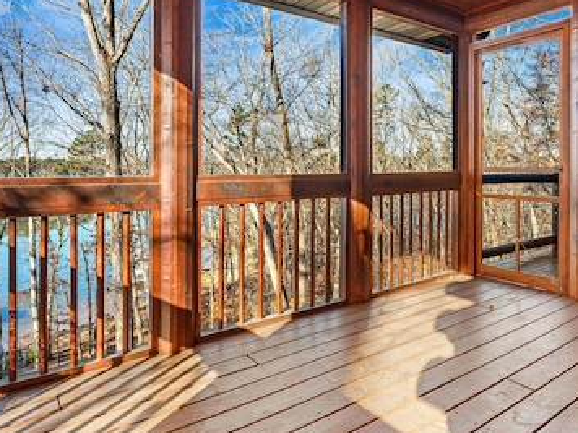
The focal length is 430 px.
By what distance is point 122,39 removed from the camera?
4.46m

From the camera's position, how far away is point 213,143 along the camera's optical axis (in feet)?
16.4

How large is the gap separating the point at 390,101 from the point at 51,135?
3550mm

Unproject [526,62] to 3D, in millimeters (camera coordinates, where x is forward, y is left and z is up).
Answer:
(3761, -2270, 1470)

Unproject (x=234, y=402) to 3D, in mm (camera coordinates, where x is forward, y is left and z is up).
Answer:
(2248, 243, -884)

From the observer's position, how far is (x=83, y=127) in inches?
168

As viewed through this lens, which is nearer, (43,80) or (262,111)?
(43,80)

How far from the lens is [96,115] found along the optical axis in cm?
436

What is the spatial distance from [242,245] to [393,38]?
2858mm

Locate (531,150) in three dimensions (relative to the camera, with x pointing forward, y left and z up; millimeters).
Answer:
(3820, -2306, 632)

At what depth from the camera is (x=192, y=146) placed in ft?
9.40

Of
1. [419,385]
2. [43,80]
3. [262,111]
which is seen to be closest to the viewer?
[419,385]

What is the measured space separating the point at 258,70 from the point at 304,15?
1.10 m

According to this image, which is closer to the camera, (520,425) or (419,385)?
(520,425)

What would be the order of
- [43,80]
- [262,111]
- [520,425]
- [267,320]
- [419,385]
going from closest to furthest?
[520,425] < [419,385] < [267,320] < [43,80] < [262,111]

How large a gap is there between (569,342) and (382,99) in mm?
3376

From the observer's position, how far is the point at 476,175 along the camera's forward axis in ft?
14.0

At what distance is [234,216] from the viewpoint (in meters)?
6.74

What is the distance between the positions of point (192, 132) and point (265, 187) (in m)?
0.67

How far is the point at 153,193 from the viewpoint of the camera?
2.82 meters

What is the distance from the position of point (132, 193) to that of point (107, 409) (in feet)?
3.78

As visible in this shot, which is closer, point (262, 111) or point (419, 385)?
point (419, 385)

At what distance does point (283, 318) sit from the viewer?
11.2 feet
